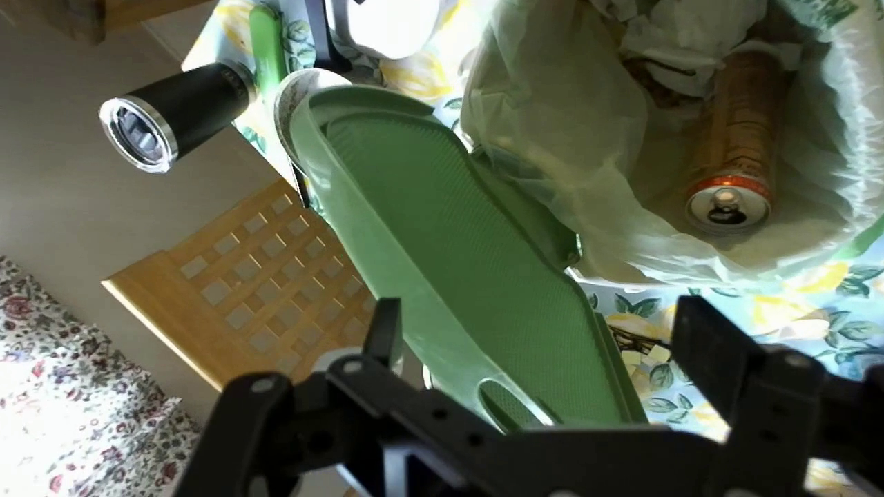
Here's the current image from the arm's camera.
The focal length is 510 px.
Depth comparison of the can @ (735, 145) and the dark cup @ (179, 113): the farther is the dark cup.
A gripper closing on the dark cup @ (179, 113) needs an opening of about 93 mm.
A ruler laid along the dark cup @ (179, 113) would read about 174 mm.
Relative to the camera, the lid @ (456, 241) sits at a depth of 279 mm.
